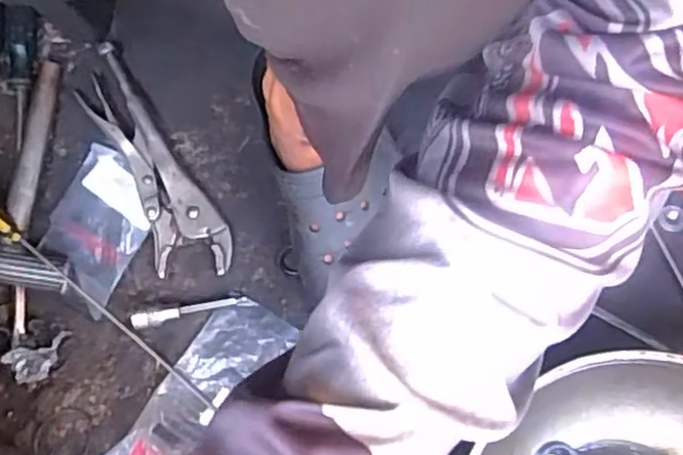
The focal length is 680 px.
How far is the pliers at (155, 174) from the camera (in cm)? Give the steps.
Opposite edges: (113, 43), (219, 277)
Actual size parallel to the image plane ≈ 23.3 cm
Apparent size = √((219 - 113)² + (277 - 43)²) = 257 px
Depth = focal length · actual size / apparent size = 680 · 23.3 / 257 = 61.6 cm
